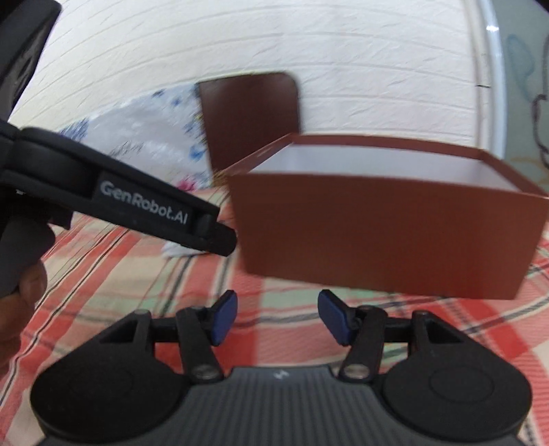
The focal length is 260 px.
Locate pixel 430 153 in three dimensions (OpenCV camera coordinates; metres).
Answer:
(0.196, -0.109, 0.282)

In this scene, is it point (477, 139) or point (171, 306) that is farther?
point (477, 139)

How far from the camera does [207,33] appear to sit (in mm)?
404

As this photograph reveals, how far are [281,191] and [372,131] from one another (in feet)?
1.41

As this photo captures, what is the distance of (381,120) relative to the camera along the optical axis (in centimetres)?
49.4

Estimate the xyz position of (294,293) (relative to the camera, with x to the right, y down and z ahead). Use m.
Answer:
(0.012, 0.049, 0.217)

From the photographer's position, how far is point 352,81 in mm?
457

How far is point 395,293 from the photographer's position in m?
0.20

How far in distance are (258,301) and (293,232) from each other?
0.216 feet

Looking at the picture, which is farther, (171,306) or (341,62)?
(341,62)

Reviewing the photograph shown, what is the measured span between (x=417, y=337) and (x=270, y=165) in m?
0.25

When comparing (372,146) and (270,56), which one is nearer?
(372,146)

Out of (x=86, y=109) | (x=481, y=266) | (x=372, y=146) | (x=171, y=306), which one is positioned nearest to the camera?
(x=481, y=266)

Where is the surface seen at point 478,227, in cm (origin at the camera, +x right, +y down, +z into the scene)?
(14.2, -0.7, 14.4)

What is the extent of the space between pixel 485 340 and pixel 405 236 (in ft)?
0.34

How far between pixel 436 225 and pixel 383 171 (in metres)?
0.18

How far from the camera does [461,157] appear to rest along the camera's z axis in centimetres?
26.6

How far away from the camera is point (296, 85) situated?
44.8cm

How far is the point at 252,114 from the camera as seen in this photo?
0.47 meters

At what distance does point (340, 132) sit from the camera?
0.51 meters

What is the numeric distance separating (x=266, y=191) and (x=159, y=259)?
0.592ft

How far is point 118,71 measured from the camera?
0.42 metres

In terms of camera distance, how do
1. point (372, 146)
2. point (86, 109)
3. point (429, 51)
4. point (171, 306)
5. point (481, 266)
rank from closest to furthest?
point (481, 266) → point (171, 306) → point (372, 146) → point (429, 51) → point (86, 109)
